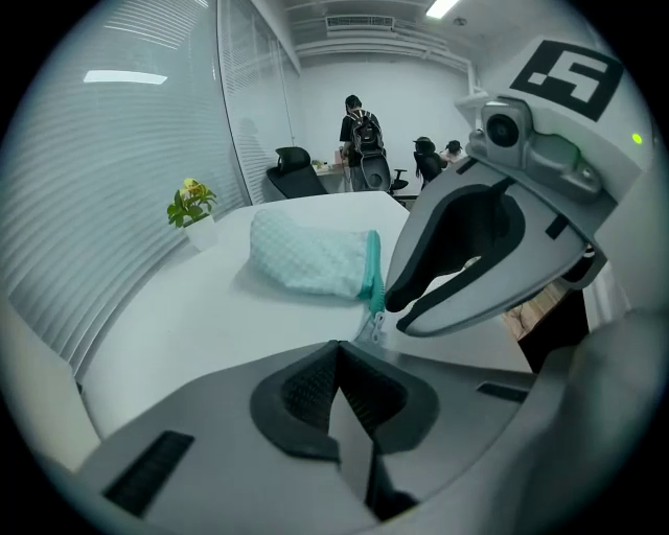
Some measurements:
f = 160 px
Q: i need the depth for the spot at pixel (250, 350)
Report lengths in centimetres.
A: Estimated at 12.8cm.
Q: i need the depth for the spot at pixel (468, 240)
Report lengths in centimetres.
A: Estimated at 9.2cm.
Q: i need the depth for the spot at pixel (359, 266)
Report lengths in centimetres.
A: Estimated at 18.6cm.
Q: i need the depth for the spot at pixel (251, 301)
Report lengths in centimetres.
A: Estimated at 17.7cm.
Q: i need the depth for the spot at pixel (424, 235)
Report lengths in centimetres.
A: Estimated at 9.1cm.
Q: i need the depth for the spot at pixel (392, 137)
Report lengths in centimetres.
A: Estimated at 219.0cm.
